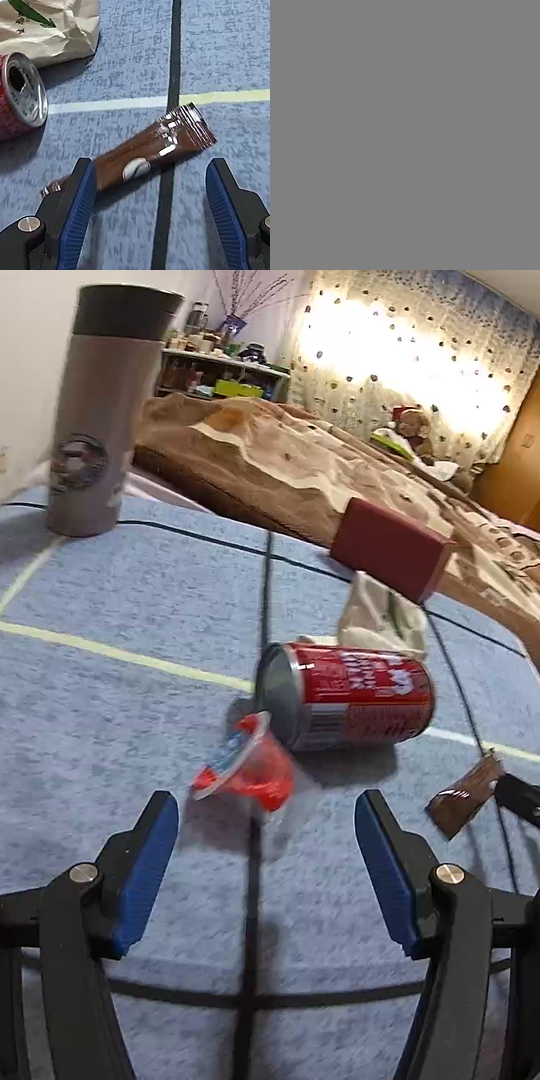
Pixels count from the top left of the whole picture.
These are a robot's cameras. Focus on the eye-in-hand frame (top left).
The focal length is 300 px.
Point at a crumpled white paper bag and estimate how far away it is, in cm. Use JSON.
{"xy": [39, 27], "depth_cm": 19.0}
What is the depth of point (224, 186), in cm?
10.0
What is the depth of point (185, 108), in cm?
15.5
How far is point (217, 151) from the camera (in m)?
0.139
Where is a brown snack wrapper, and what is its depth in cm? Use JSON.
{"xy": [150, 154], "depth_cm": 14.0}
